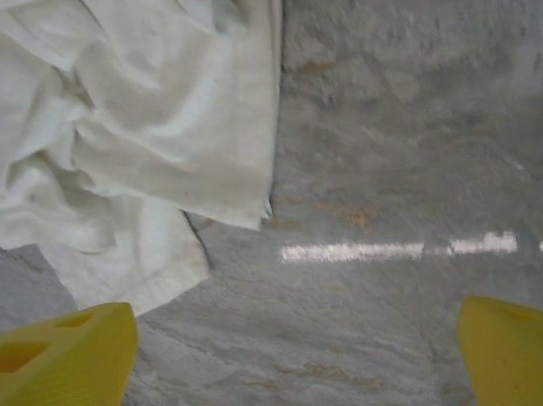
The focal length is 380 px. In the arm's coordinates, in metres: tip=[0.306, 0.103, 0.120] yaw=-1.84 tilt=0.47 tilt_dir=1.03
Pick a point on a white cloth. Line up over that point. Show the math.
White cloth: pixel (130, 74)
Spot straight below the gripper: (391, 185)
Offset right in the image: about -0.157 m
Offset up in the image: about 0.050 m
Image right, in the arm's axes = (cos(yaw), sin(yaw)) = (cos(-1.84), sin(-1.84)) = (-0.266, -0.964)
Image up, in the arm's axes = (-sin(yaw), cos(yaw)) = (0.964, -0.266)
Move = offset right * image right + offset up * image up = -0.157 * (-0.266, -0.964) + 0.050 * (0.964, -0.266) = (0.090, 0.138) m
Goal = tip + move = (0.306, 0.103) + (0.090, 0.138) = (0.396, 0.241) m
Distance to move = sqrt(0.090^2 + 0.138^2) = 0.165 m
Lined up to begin with (within 0.02 m)? 0.165 >= 0.02, so no
